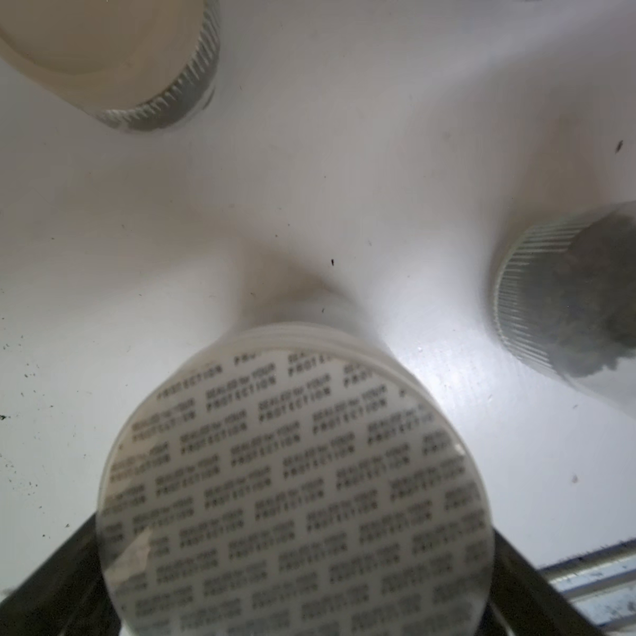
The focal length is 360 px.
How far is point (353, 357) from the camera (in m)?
0.071
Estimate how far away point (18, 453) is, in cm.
23.3
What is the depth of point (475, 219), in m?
0.194
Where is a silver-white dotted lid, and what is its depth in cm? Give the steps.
Location: (293, 511)
Edge pixels: (100, 492), (484, 492)
Size in the image = 484 - 100 = 384 px
True size ~ 7.7 cm
Distance = focal length * true size / size in the image = 360 * 7.7 / 384 = 7.2 cm
